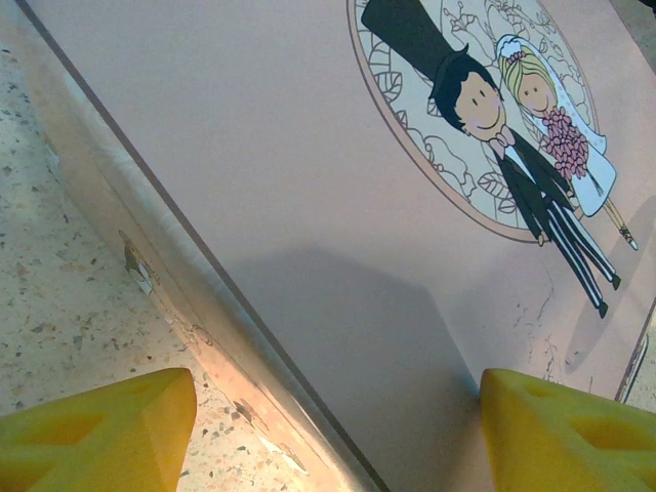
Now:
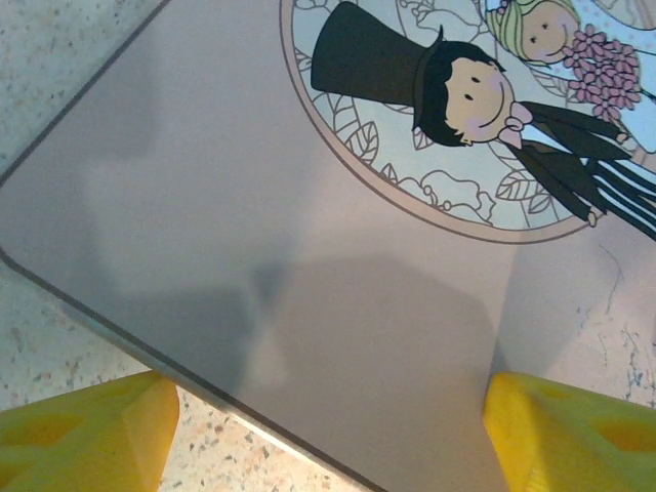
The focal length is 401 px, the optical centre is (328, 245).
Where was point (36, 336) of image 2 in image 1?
[47, 281]
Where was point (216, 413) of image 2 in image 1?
[235, 399]
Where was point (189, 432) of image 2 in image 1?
[204, 415]
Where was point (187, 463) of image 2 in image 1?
[197, 450]
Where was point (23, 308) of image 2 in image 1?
[37, 245]
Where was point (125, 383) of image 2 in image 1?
on the gripper
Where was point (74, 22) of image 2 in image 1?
out of view
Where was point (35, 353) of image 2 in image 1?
[42, 300]
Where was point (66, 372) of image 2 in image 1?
[75, 328]
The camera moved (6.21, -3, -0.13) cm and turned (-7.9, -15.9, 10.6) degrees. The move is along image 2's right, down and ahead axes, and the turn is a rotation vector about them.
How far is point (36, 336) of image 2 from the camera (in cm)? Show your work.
Match in image 1: (47, 281)
Lens distortion: small
With the camera's turn undone = (47, 281) rotated by (7.9, 15.9, -10.6) degrees = (195, 259)
Disparity in x = 195 - 36 = 159 px
Pixels from centre = 195 - 328 = -133 px
Depth = (focal length * move right - pixels from centre * move ahead) / disparity = (401 * 6.21 - (-133) * (-0.13)) / 159 = (2490.21 - 17.29) / 159 = 2472.92 / 159 = 15.6 cm
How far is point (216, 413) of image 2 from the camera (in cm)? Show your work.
Match in image 1: (235, 399)
Lens distortion: small
With the camera's turn undone = (235, 399) rotated by (7.9, 15.9, -10.6) degrees = (372, 340)
Disparity in x = 372 - 216 = 156 px
Pixels from centre = 372 - 328 = 44 px
Depth = (focal length * move right - pixels from centre * move ahead) / disparity = (401 * 6.21 - 44 * (-0.13)) / 156 = (2490.21 - (-5.72)) / 156 = 2495.93 / 156 = 16.0 cm
